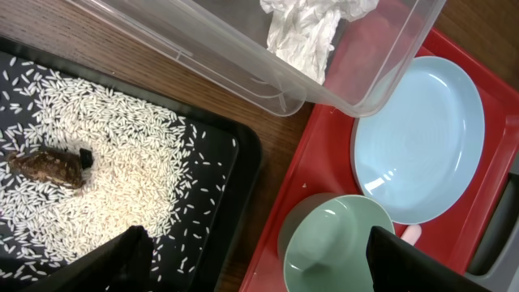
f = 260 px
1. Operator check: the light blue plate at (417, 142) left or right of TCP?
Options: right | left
right
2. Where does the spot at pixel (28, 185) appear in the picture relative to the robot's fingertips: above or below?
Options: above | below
above
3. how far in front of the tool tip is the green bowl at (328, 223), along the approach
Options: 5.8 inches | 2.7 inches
5.8 inches
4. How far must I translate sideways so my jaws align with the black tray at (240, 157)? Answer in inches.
left: 0.7 inches
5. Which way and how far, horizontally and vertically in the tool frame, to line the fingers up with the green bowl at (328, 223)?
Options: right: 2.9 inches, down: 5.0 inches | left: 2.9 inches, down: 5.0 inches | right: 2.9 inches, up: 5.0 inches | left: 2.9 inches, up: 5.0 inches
right: 2.9 inches, down: 5.0 inches
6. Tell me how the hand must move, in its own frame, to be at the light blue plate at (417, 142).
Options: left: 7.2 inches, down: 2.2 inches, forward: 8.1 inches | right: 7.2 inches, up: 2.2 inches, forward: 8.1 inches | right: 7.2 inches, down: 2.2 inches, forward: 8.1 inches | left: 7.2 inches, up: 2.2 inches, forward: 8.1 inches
right: 7.2 inches, down: 2.2 inches, forward: 8.1 inches
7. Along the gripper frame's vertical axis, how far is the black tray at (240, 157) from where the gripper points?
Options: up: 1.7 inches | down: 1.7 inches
down: 1.7 inches
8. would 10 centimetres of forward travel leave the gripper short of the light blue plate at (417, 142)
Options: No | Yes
Yes
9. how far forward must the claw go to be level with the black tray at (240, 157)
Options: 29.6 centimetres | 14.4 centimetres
14.4 centimetres
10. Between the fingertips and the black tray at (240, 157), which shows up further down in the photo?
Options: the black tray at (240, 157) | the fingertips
the fingertips
